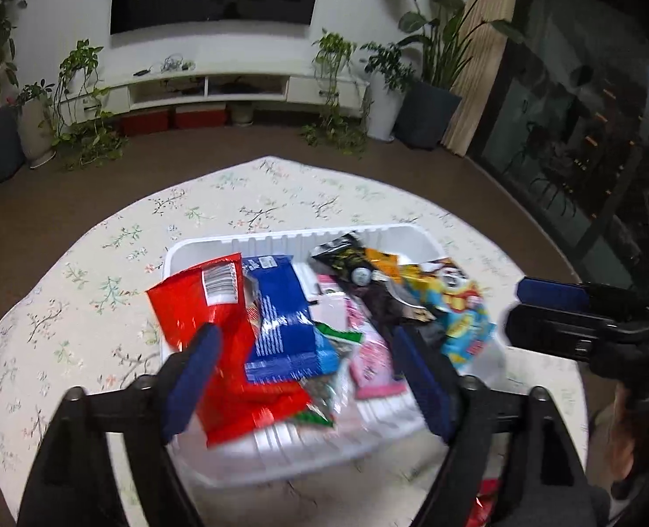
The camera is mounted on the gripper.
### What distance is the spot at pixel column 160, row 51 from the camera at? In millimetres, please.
1077 mm, roughly.

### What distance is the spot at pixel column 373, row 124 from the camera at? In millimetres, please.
1735 mm, roughly.

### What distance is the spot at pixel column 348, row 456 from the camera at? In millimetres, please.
131 mm, roughly.

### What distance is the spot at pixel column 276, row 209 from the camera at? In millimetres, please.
310 mm, roughly.

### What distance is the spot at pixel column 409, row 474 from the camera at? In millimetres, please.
146 mm, roughly.

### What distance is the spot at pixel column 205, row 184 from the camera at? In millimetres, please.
319 mm, roughly.

